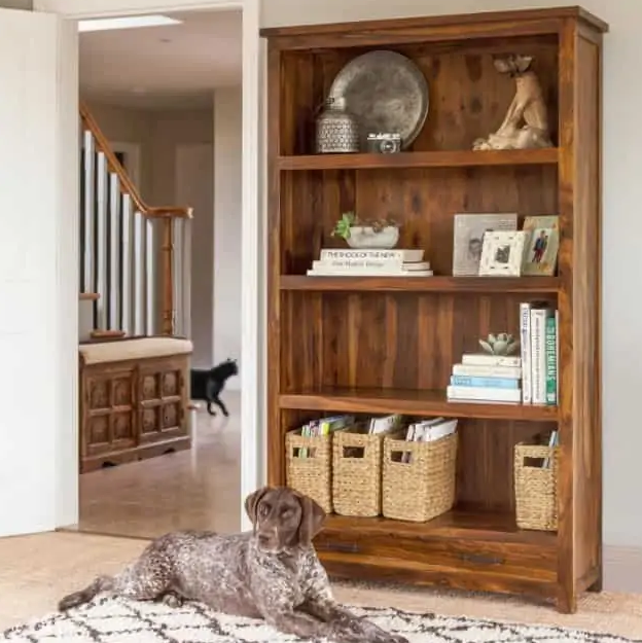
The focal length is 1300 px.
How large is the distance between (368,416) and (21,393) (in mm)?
1512

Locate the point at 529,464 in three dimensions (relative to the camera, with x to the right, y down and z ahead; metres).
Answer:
(0.71, 0.49, 4.41)

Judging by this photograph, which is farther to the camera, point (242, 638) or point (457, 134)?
point (457, 134)

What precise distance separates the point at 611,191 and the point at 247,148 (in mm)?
1409

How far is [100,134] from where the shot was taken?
770 centimetres

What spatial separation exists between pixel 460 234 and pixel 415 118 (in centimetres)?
45

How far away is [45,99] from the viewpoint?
210 inches

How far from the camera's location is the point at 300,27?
445 cm

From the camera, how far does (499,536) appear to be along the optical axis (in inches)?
168

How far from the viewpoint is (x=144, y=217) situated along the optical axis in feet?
27.1

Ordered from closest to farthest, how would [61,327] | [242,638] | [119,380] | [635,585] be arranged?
[242,638] → [635,585] → [61,327] → [119,380]

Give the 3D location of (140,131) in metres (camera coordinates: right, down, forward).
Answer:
(-1.67, -1.76, 12.00)

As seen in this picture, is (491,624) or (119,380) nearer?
(491,624)

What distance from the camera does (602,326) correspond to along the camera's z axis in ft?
14.9

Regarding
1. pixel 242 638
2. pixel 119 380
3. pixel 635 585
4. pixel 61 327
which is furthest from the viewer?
pixel 119 380

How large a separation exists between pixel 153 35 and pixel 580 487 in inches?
199

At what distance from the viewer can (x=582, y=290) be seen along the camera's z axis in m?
4.26

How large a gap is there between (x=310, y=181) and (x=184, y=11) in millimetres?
960

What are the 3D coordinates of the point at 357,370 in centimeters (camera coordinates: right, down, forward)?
(14, 18, 484)

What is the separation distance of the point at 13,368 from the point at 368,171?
1.70 m

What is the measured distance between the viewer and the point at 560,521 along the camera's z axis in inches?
163

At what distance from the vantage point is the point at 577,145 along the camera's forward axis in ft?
13.6
